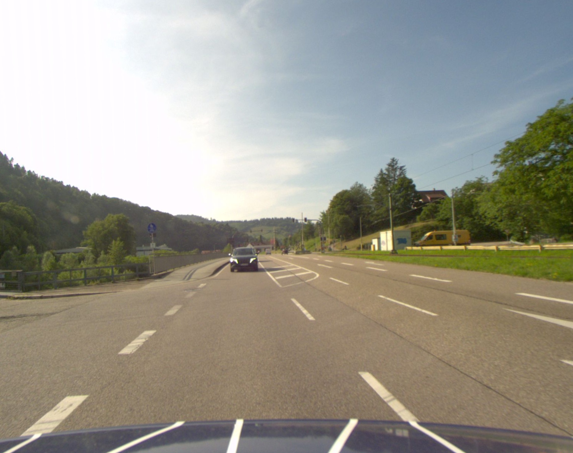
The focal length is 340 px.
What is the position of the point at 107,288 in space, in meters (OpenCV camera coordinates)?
(-8.43, 2.90, 14.54)

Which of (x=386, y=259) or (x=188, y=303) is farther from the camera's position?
(x=386, y=259)

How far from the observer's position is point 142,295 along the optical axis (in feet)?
40.7

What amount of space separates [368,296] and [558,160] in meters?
29.2

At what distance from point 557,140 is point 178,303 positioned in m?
31.1

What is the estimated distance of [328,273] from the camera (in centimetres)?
1576

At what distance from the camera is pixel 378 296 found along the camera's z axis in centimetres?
911

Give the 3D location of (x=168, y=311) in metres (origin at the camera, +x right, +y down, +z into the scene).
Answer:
(-3.34, 2.40, 8.91)

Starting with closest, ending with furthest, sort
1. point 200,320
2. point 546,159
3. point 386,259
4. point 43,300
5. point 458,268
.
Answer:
point 200,320 → point 43,300 → point 458,268 → point 386,259 → point 546,159

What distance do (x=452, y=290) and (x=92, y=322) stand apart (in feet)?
31.6

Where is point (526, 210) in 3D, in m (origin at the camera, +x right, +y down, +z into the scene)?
(34.63, -2.04, 55.83)

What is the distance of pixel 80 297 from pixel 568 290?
15742 millimetres

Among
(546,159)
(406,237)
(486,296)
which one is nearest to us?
(486,296)

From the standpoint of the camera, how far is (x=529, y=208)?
2179 inches

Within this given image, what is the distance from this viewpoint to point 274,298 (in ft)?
29.3

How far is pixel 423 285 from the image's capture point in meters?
11.3

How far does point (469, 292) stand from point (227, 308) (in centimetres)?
651

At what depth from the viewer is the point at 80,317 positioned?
8.35 meters

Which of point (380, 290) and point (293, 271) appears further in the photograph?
point (293, 271)

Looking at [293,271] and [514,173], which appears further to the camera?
[514,173]

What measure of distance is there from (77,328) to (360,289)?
25.6ft

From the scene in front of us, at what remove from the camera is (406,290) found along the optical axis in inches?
393

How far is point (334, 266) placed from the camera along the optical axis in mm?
19666
